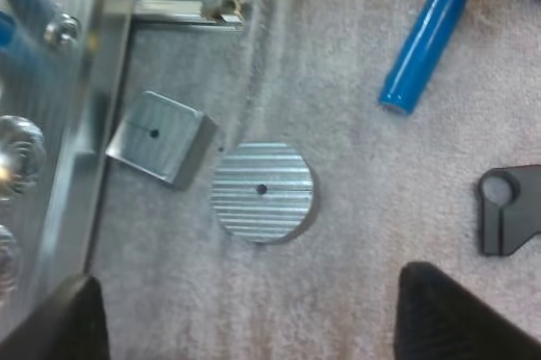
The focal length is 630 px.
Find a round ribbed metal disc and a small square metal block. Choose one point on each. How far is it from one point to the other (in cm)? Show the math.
Round ribbed metal disc: at (263, 190), depth: about 29.8 cm
Small square metal block: at (162, 136), depth: about 31.8 cm
Offset across the image: about 5.5 cm
Depth offset = 31.8 - 29.8 = 2.0 cm
Total distance = sqrt(offset across the image^2 + depth offset^2) = sqrt(5.5^2 + 2.0^2) = 5.9 cm
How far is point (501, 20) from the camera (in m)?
0.315
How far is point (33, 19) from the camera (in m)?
0.321
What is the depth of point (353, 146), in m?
0.320
